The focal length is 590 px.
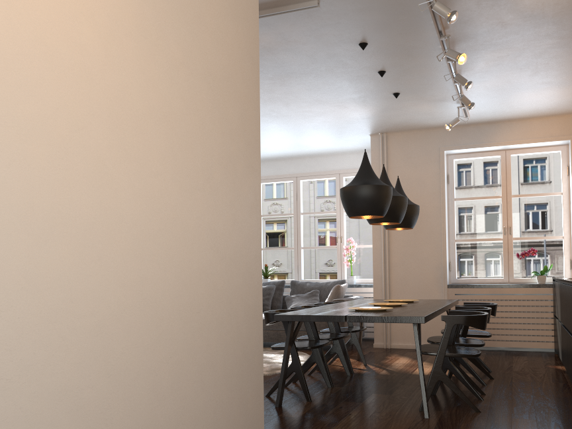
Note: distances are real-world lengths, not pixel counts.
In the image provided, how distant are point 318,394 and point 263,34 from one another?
112 inches

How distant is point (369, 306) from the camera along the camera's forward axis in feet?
16.9

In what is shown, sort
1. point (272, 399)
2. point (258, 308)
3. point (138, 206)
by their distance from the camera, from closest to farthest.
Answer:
1. point (138, 206)
2. point (258, 308)
3. point (272, 399)

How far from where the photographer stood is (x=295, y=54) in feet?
16.3

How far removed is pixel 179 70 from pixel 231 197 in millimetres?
558

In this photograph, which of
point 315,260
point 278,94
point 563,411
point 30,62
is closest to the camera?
point 30,62

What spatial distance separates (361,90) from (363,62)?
77 cm

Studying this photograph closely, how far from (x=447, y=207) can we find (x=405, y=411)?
13.3 feet

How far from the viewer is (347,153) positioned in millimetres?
8875

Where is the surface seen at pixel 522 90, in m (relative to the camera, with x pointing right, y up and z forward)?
(2.38, 1.24, 5.99)

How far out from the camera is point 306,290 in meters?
8.18

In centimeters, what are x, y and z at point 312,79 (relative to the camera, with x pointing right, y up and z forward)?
(25, 126, 557)

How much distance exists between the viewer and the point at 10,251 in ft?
4.40

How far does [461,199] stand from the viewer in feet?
24.7

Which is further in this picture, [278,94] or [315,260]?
[315,260]

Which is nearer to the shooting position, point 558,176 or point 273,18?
point 273,18

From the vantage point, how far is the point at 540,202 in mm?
53802

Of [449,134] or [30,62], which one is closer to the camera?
[30,62]

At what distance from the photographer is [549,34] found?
15.1 ft

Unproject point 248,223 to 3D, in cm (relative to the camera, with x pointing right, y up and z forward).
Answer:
(-16, -4, 255)

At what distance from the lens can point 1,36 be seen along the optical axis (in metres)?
1.37

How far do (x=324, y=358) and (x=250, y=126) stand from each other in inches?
115

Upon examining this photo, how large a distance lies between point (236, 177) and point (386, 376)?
3.57m
